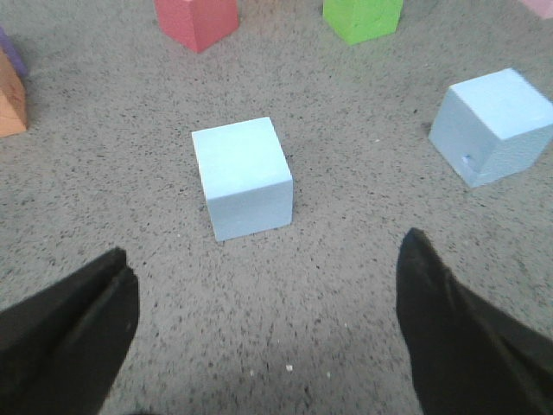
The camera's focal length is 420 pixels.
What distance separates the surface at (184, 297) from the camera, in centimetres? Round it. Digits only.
29
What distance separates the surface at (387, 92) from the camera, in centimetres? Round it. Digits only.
41
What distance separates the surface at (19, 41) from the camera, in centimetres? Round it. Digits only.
46
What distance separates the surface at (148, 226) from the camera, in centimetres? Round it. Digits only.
32
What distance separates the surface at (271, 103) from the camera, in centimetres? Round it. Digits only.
40
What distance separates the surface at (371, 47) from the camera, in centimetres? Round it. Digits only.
45
